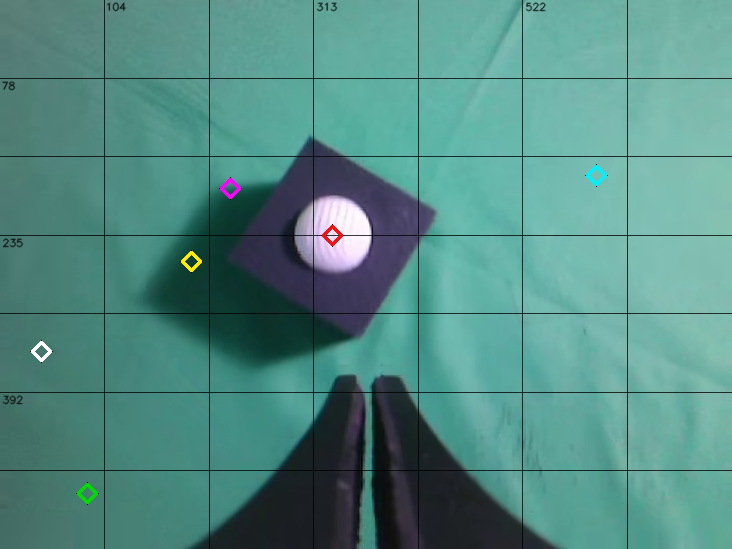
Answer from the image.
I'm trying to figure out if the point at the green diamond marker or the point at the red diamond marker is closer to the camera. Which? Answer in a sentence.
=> Comparing how far the point at the green diamond marker and the point at the red diamond marker are from the camera, the nearer is the point at the red diamond marker.
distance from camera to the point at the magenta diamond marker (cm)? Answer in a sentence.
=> From the viewpoint of this photo, the point at the magenta diamond marker is 39.1 cm away.
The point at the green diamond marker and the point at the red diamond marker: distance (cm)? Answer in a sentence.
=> The segment joining the point at the green diamond marker and the point at the red diamond marker has a length of 24.5 cm.
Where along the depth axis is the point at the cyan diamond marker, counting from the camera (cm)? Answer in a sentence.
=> The point at the cyan diamond marker sits 38.1 cm from the camera.
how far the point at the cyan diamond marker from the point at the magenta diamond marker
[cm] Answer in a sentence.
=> The estimated distance from the point at the magenta diamond marker to the point at the cyan diamond marker is 25.0 cm.
